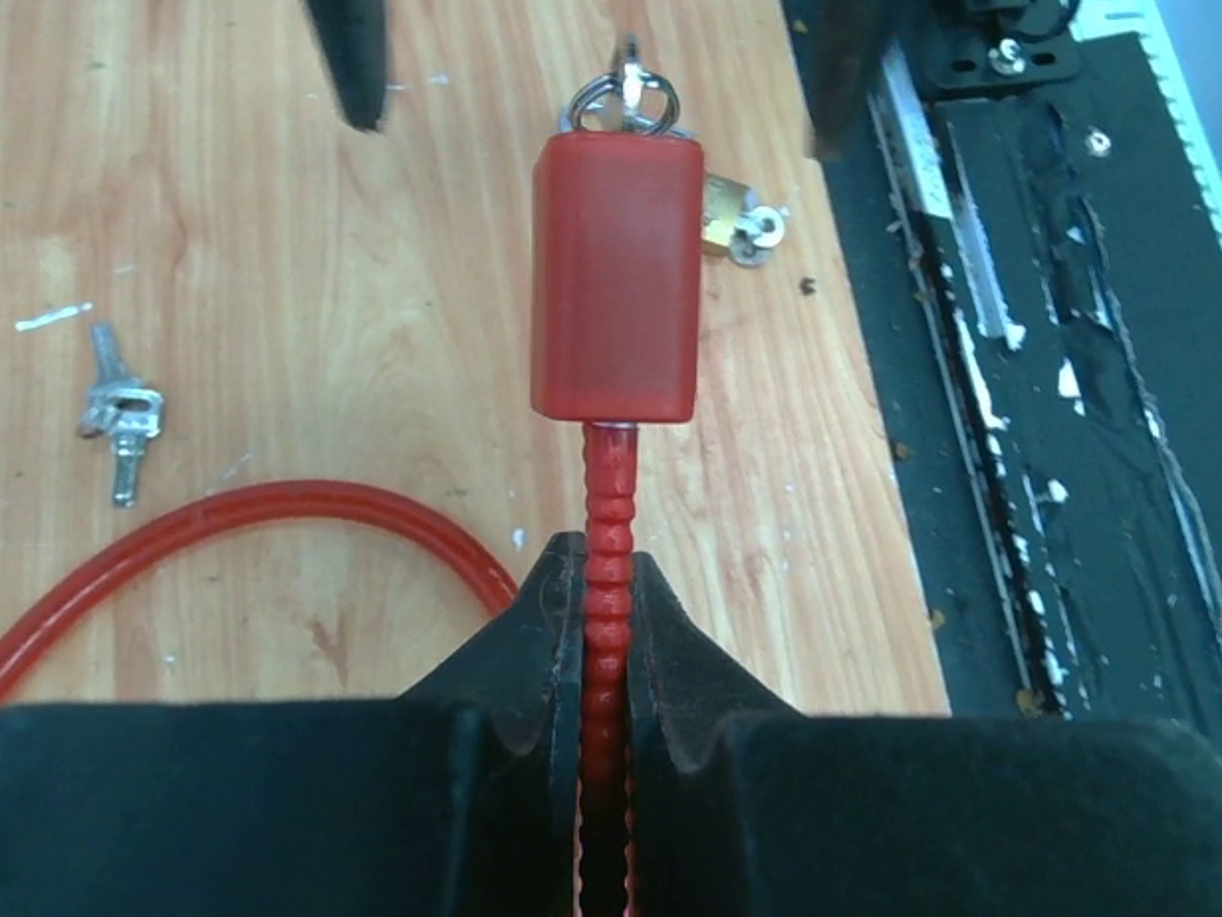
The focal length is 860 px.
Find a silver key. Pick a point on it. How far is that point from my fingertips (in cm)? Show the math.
Where the fingertips would meet: at (606, 564), depth ≈ 14.9 cm
Silver key: at (123, 403), depth ≈ 29.7 cm
Forward = object depth - fingertip depth = 29.7 - 14.9 = 14.8 cm
Right of the fingertips ≈ -16.9 cm
Down from the fingertips ≈ -3.7 cm
Total distance = √(forward² + right² + down²) = √(14.8² + (-16.9)² + (-3.7)²) = 22.8 cm
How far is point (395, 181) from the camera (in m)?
0.330
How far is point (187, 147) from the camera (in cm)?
32.9
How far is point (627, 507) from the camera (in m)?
0.097
